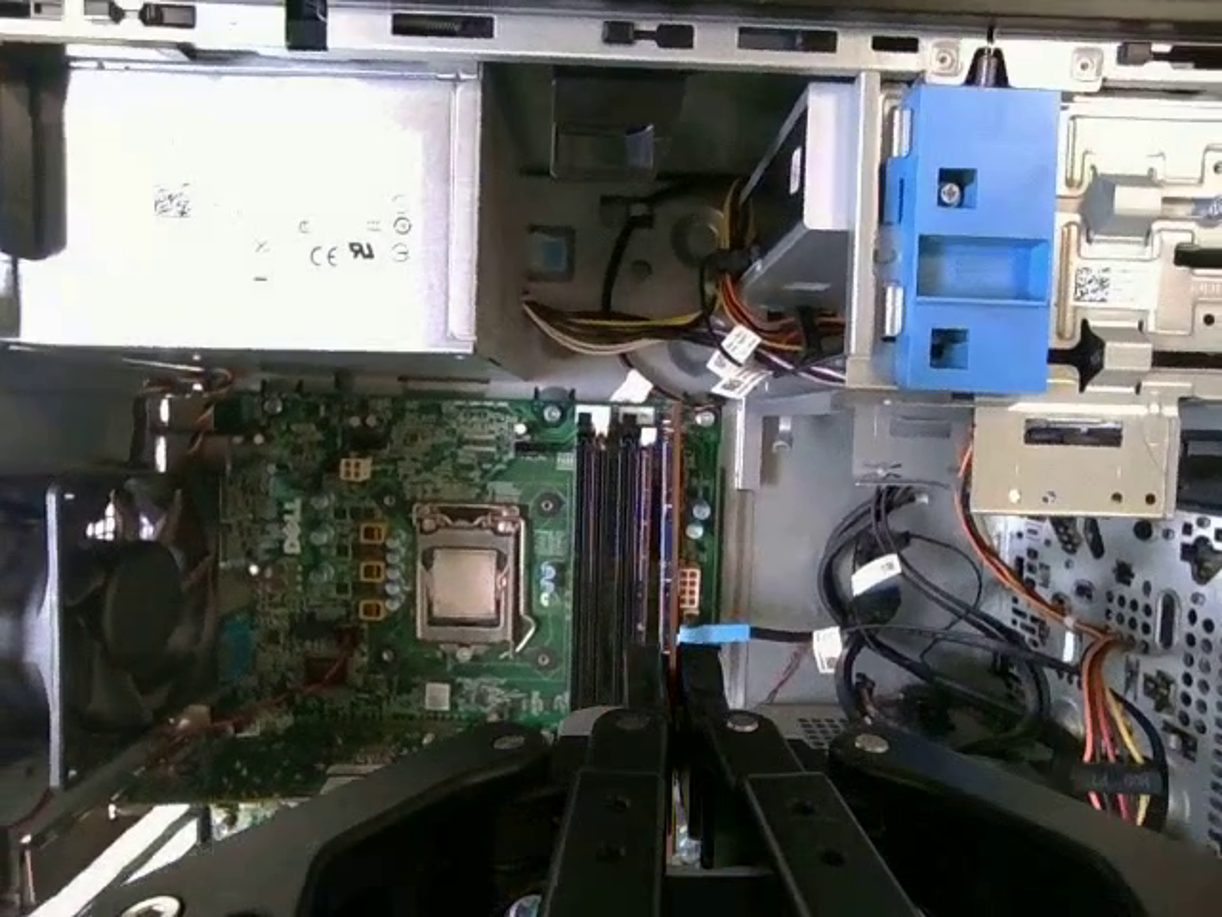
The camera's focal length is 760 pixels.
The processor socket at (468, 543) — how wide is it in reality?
about 4.9 centimeters

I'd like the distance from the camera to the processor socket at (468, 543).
about 35.6 centimeters

